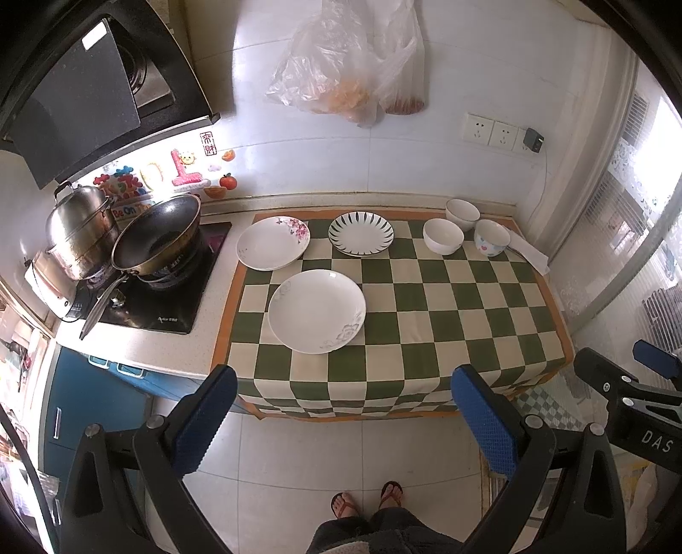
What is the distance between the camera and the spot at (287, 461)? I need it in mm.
1032 millimetres

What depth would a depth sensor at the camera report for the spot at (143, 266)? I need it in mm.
511 millimetres

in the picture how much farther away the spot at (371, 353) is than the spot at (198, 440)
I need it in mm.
469 millimetres

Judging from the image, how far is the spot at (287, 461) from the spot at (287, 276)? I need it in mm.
940 millimetres

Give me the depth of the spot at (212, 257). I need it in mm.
709 millimetres

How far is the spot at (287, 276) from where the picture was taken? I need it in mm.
665 millimetres

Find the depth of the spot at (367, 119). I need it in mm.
561 millimetres

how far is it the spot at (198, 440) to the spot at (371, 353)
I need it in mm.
489 millimetres

